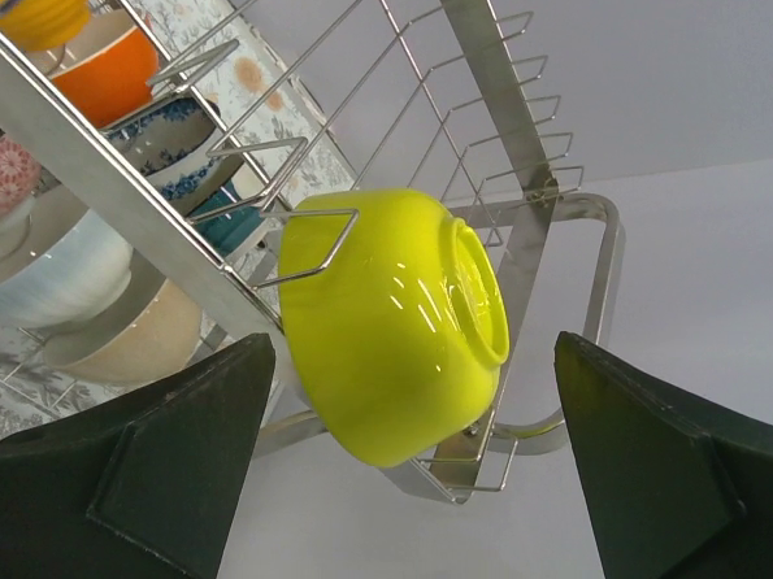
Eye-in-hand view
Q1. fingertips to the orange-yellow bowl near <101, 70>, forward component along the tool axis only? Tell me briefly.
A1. Around 23.9 cm to go.

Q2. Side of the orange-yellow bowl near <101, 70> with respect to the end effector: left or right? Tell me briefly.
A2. The orange-yellow bowl near <101, 70>? left.

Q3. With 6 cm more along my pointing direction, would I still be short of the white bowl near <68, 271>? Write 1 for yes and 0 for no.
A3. 1

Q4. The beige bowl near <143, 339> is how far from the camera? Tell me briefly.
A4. Roughly 34.8 cm.

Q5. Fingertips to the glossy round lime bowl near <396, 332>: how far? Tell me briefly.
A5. 1.3 cm.

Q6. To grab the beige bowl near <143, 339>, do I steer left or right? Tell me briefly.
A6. Left, judging by the image.

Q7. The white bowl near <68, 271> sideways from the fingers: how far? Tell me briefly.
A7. 21.3 cm to the left, more or less.

